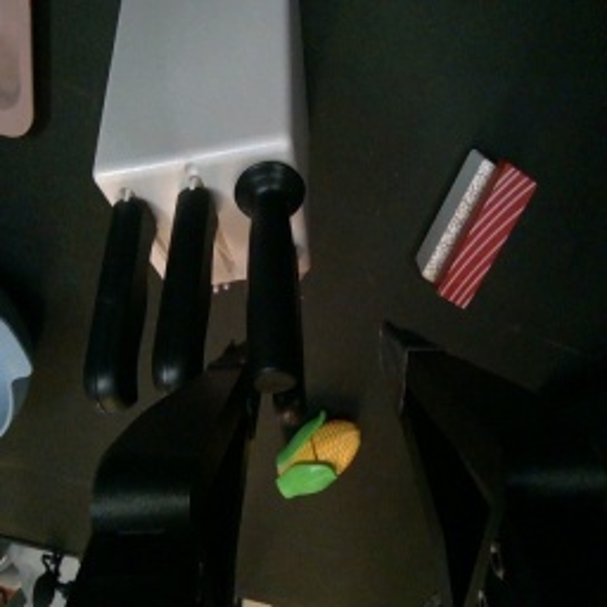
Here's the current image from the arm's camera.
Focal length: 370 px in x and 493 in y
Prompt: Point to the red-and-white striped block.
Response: (475,231)

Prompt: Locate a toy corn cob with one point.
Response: (314,451)

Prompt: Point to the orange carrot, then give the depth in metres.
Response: The camera can't see the orange carrot from here.

